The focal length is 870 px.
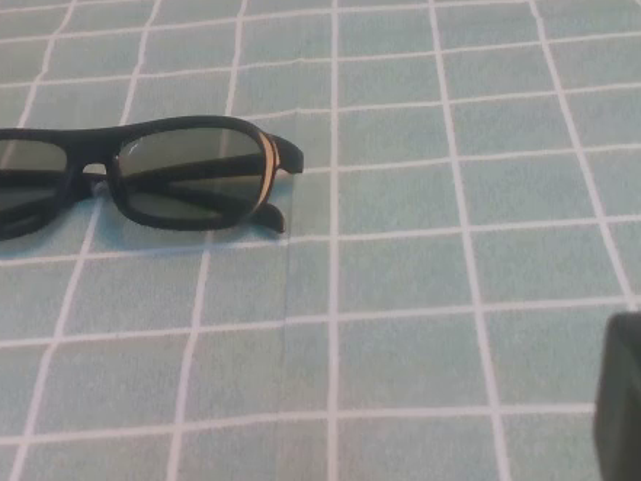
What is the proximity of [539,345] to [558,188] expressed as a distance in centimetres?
7.6

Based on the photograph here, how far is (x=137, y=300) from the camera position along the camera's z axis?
0.311m

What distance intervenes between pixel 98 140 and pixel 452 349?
0.155 m

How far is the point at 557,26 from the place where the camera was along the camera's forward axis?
1.348 ft

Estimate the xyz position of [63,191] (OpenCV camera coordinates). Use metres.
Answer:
(-0.100, -0.019, 0.341)

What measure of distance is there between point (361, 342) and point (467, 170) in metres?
0.094

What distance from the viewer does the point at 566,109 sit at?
1.196 ft

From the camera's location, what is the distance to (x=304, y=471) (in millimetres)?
255

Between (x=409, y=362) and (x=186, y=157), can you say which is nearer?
(x=409, y=362)

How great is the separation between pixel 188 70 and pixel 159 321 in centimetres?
15.8

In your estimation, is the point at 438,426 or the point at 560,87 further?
the point at 560,87

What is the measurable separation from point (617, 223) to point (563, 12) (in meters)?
0.148

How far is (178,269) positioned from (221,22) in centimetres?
17.6

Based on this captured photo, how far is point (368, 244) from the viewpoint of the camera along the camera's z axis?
1.046 ft

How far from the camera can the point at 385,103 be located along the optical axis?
381mm

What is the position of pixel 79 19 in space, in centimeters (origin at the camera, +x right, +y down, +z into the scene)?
(-12.8, -11.8, 46.4)

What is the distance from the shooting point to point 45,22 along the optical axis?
0.466m

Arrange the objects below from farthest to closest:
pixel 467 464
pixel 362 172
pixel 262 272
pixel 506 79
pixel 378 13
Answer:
pixel 378 13 > pixel 506 79 > pixel 362 172 > pixel 262 272 > pixel 467 464

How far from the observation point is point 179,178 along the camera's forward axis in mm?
337

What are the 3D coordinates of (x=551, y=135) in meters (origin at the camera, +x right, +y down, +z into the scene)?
(0.093, -0.042, 0.353)

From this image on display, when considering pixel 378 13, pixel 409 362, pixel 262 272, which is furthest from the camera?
pixel 378 13

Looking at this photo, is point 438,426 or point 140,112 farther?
point 140,112

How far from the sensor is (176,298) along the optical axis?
31.0 centimetres
